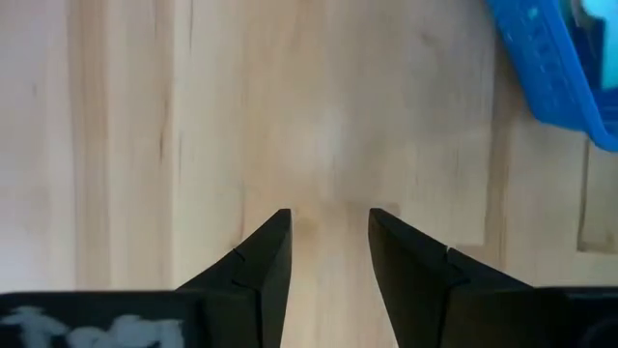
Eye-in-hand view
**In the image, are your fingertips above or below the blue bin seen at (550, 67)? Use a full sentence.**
In the image, the fingertips are below the blue bin seen at (550, 67).

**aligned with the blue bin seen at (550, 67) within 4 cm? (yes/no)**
no

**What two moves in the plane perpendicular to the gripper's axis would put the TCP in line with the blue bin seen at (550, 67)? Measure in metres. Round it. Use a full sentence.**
The sideways and vertical offset from the gripper's axis to the blue bin seen at (550, 67) is 0.09 m right and 0.05 m up.

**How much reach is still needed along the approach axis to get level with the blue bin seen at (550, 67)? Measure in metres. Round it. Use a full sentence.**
Along the tool axis, the blue bin seen at (550, 67) sits beyond the tool tip by 0.03 m.

